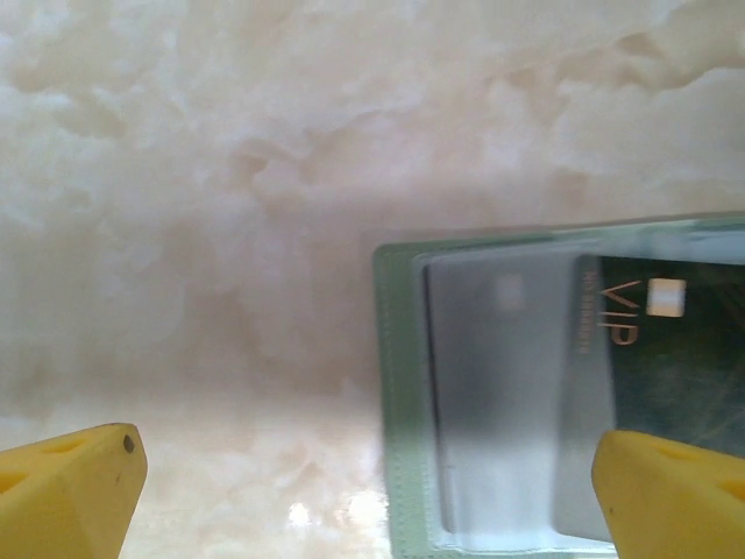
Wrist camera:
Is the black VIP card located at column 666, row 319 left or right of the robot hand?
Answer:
right
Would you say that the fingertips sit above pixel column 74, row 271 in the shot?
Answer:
no
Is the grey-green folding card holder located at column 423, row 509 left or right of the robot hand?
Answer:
right
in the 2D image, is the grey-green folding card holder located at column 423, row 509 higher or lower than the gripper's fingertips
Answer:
lower
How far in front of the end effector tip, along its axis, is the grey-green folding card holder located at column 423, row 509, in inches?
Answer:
1.4 inches
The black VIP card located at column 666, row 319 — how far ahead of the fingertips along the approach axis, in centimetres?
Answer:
4.9 centimetres
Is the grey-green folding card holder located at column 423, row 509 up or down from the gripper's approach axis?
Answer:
down
